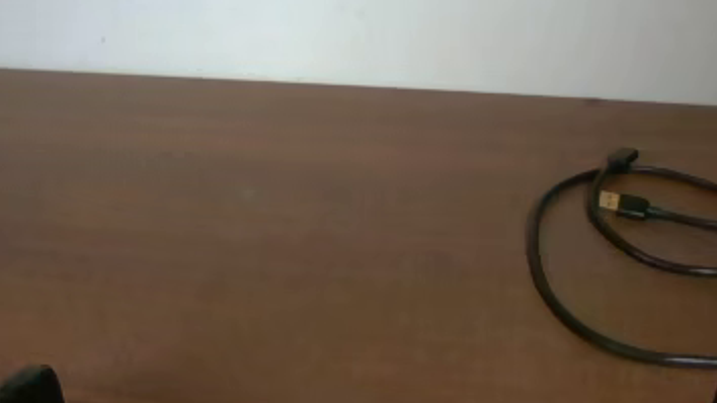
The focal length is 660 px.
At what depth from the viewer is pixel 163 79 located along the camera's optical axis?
64.5 centimetres

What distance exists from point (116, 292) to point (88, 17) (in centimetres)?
36.5

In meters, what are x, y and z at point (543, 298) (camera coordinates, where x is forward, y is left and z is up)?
(0.368, -0.105, -0.054)

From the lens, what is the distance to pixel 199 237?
16.63 inches

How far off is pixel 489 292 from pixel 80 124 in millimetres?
381

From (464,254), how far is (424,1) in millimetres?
273

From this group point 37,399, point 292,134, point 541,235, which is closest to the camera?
point 37,399

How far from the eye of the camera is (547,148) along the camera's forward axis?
20.35 inches

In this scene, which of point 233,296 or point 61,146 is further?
point 61,146

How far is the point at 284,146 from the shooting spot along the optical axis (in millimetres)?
524

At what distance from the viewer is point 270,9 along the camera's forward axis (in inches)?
23.74

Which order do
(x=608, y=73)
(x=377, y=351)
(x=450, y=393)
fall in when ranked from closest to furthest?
(x=450, y=393)
(x=377, y=351)
(x=608, y=73)

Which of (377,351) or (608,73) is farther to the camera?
(608,73)

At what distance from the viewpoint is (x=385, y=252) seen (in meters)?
0.41

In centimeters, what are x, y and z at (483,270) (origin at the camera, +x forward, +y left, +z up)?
(39.2, -7.5, -4.1)

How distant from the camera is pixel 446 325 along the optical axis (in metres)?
0.35

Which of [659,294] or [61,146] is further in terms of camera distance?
[61,146]

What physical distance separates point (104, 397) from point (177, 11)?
16.05 inches

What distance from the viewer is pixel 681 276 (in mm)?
383

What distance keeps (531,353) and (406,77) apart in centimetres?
34.9

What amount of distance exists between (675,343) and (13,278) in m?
0.37

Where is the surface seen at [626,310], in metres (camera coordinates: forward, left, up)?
(0.359, -0.148, -0.060)

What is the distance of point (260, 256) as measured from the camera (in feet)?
1.34
